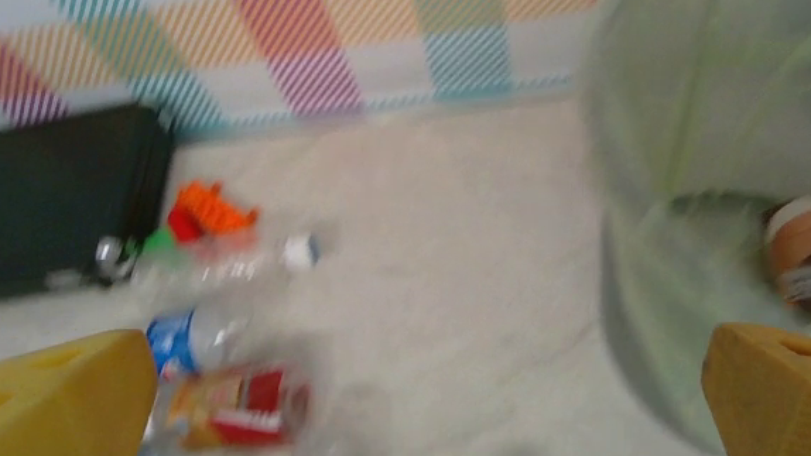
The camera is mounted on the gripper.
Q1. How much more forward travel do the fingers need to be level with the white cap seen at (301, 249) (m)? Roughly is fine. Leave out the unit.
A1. 0.34

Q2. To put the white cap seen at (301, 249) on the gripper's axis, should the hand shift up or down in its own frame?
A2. down

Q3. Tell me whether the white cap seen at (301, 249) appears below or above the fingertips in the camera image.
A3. above

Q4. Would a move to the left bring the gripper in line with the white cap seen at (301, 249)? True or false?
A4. true

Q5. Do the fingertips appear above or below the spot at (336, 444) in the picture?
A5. above

